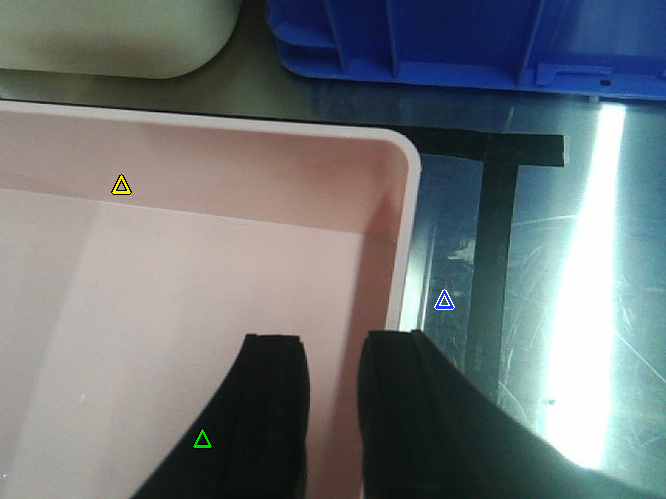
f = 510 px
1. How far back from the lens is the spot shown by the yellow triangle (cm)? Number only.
28.0
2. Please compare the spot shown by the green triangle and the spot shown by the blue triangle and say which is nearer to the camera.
spot shown by the green triangle
